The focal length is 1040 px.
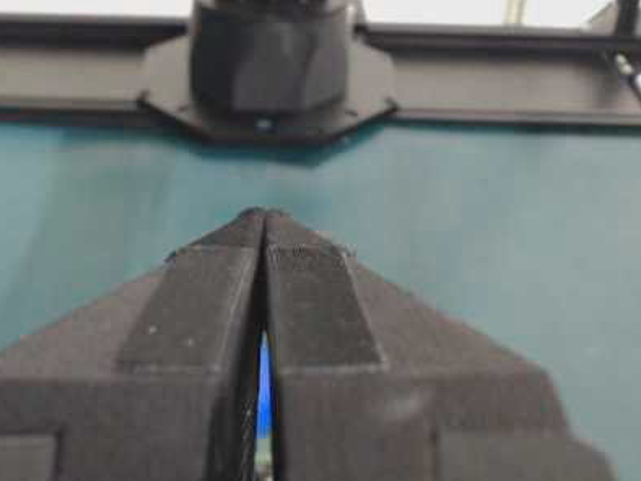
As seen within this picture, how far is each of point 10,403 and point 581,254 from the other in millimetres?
634

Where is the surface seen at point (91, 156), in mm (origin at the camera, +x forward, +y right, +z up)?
(779, -173, 63)

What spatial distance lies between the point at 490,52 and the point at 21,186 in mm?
472

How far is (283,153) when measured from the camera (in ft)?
2.596

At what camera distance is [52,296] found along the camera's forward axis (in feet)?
2.043

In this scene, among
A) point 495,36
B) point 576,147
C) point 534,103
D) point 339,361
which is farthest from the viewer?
point 495,36

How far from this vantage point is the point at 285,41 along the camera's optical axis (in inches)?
28.80

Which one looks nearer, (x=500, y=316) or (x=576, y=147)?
(x=500, y=316)

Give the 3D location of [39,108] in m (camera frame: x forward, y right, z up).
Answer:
(0.818, -0.224, 0.106)

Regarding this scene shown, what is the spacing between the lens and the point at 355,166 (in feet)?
2.559

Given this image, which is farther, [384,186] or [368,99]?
[368,99]

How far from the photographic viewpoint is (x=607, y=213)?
0.732 meters

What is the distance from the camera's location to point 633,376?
58.3 centimetres

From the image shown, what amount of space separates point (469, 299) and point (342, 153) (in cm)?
20.1

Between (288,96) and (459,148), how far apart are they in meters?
0.143

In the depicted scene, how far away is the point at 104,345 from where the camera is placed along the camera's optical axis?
0.315ft

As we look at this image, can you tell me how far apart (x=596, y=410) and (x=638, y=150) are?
32.2 cm

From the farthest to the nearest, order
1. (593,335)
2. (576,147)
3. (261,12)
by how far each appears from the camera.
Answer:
1. (576,147)
2. (261,12)
3. (593,335)

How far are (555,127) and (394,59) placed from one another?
0.616 ft

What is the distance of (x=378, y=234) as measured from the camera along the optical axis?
0.697 m

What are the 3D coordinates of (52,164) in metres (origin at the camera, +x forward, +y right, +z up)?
(0.766, -0.200, 0.056)

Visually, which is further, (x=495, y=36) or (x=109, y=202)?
(x=495, y=36)

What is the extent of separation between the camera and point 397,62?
96.2 centimetres
